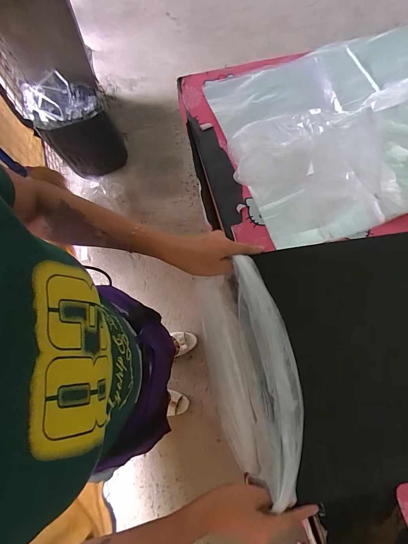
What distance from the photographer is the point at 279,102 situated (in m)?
0.733

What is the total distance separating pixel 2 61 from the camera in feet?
4.286

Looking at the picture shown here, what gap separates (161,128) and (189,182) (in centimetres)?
43.8

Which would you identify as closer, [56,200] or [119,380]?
[119,380]

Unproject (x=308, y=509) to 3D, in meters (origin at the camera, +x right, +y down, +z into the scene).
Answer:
(0.139, 0.317, 0.421)

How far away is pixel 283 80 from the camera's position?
0.745 meters

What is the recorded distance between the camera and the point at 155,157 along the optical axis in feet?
6.027

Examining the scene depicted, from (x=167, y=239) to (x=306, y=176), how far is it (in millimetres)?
341

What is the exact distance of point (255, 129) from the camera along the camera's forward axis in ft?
2.130

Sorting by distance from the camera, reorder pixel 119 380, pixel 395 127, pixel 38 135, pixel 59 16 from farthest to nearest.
pixel 38 135 > pixel 59 16 > pixel 395 127 > pixel 119 380

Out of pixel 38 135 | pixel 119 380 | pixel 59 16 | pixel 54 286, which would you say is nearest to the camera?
pixel 54 286

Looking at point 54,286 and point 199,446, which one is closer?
point 54,286

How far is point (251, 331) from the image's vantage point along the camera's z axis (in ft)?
1.704

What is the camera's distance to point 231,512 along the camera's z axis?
15.80 inches

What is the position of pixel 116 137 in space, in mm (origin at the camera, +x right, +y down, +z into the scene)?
(-408, -627, 1469)

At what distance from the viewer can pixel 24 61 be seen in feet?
4.373

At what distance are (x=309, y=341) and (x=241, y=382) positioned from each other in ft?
0.588

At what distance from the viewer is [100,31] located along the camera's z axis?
2099 millimetres

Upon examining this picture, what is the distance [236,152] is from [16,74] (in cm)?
129.6

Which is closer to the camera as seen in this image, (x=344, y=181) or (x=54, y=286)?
(x=54, y=286)

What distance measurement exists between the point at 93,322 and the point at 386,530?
53.7 centimetres

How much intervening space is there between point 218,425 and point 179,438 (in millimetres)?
177

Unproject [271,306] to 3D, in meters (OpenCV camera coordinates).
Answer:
(0.100, 0.052, 0.468)
